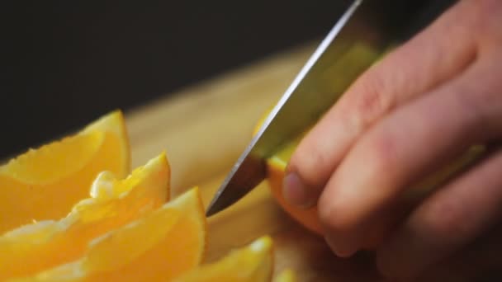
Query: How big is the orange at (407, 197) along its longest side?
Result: Somewhere around 2.8 in.
